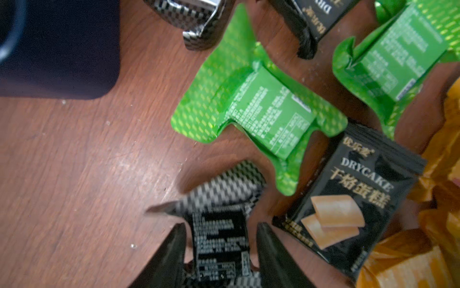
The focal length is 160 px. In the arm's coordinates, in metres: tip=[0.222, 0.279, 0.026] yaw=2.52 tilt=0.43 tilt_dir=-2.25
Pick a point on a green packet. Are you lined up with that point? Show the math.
Green packet: pixel (240, 92)
Spot straight below the gripper: (225, 234)
Gap right in the picture ≈ 0.008 m
Gap up in the picture ≈ 0.077 m
Picture right, in the arm's axes = (cos(yaw), sin(yaw)) = (cos(2.52), sin(2.52)) = (-0.813, 0.582)
Picture up, in the arm's axes = (-sin(yaw), cos(yaw)) = (-0.582, -0.813)
Move = gap right × picture right + gap up × picture up = 0.008 × (-0.813, 0.582) + 0.077 × (-0.582, -0.813) = (-0.051, -0.058) m
Target = tip + move = (0.222, 0.279) + (-0.051, -0.058) = (0.171, 0.221) m
Length of the move = √((-0.051)² + (-0.058)²) = 0.077 m
Lined up (within 0.02 m)? 0.077 ≥ 0.02, so no
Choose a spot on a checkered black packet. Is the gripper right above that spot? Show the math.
Checkered black packet: pixel (202, 22)
Spot straight below the gripper: (225, 234)
Gap right in the picture ≈ -0.014 m
Gap up in the picture ≈ 0.114 m
Picture right, in the arm's axes = (cos(yaw), sin(yaw)) = (cos(2.52), sin(2.52)) = (-0.813, 0.582)
Picture up, in the arm's axes = (-sin(yaw), cos(yaw)) = (-0.582, -0.813)
Move = gap right × picture right + gap up × picture up = -0.014 × (-0.813, 0.582) + 0.114 × (-0.582, -0.813) = (-0.055, -0.101) m
Target = tip + move = (0.222, 0.279) + (-0.055, -0.101) = (0.167, 0.178) m
Length of the move = √((-0.055)² + (-0.101)²) = 0.115 m
Lined up (within 0.02 m)? 0.115 ≥ 0.02, so no
